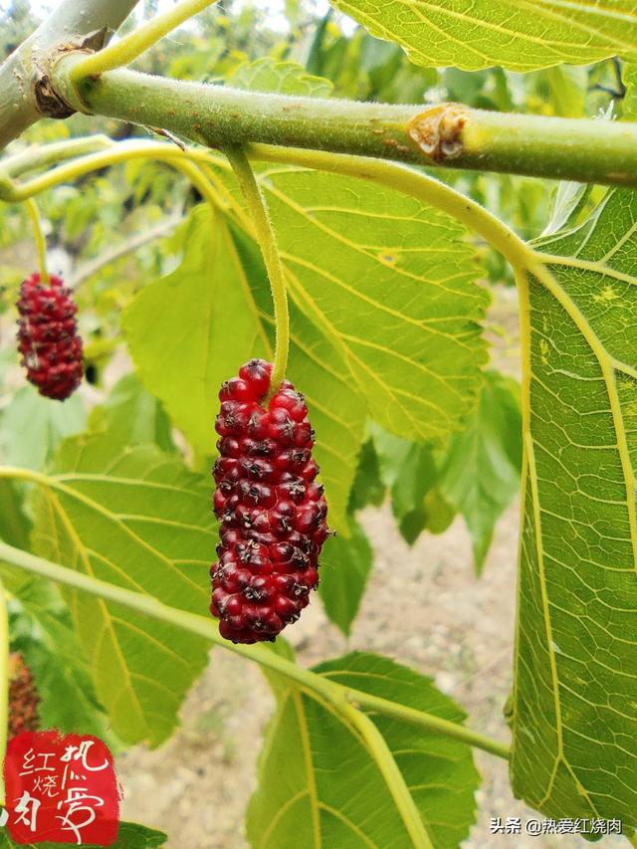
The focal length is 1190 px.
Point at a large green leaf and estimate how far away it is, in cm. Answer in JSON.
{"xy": [137, 555], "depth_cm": 20.3}
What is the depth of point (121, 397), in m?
0.285
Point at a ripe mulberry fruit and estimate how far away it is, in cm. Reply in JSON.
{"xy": [264, 509], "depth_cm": 12.5}
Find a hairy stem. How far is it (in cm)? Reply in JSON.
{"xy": [268, 259], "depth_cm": 11.7}
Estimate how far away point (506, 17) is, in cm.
11.2
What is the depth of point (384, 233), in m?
0.169
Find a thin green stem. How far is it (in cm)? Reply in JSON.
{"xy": [406, 186], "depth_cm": 11.3}
